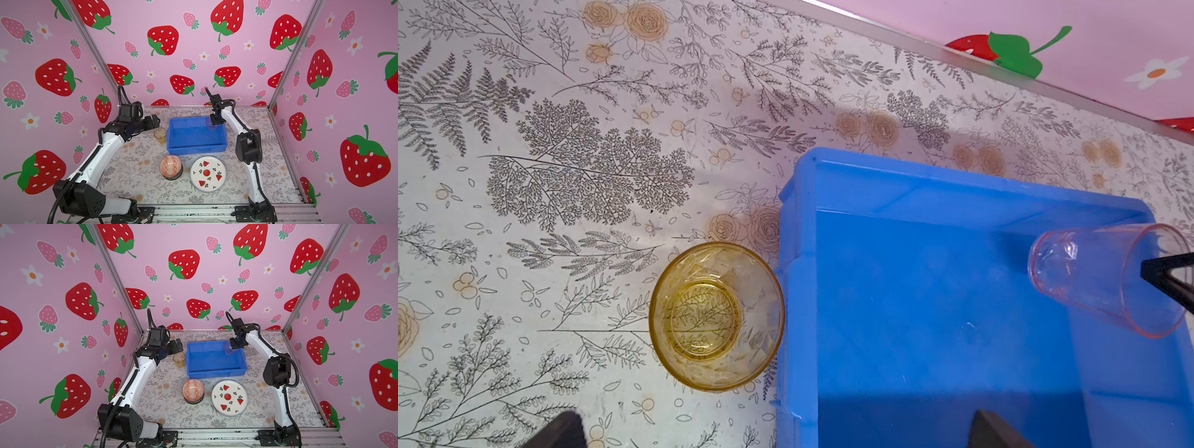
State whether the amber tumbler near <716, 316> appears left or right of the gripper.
left
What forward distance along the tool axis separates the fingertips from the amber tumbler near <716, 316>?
7.7 in
